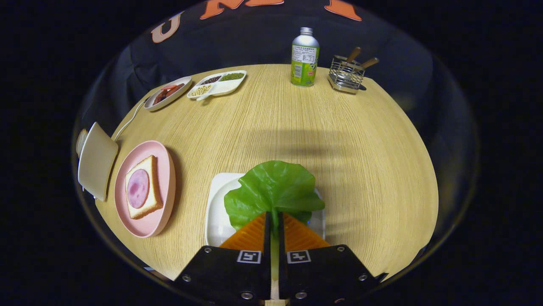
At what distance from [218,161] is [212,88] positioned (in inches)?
10.08

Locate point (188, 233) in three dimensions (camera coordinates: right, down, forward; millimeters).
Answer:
(-122, 119, 138)

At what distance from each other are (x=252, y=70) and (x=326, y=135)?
0.39 metres

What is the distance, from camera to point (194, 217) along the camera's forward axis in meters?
0.15

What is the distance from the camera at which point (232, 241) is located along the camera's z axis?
0.08 m

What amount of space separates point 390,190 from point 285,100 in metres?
0.28

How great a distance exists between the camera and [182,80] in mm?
382

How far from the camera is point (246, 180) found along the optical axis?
160 millimetres

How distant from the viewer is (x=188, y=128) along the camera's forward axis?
0.24 meters

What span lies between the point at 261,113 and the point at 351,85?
24.9 cm

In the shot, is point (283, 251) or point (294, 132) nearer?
point (283, 251)

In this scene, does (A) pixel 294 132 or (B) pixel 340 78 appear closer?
(A) pixel 294 132

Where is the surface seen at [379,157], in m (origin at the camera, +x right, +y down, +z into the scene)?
(0.181, -0.001, 0.193)

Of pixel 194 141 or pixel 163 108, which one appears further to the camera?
pixel 163 108

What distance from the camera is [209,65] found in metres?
0.49

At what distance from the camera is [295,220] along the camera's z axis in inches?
4.79

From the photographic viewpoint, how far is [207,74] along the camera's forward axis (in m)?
0.42

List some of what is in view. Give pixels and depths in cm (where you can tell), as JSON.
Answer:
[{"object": "toaster", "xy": [96, 160]}, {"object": "pink plate", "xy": [163, 221]}, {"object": "white tray", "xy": [216, 212], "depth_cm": 15.2}, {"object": "wooden table", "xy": [339, 140], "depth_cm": 21.4}]
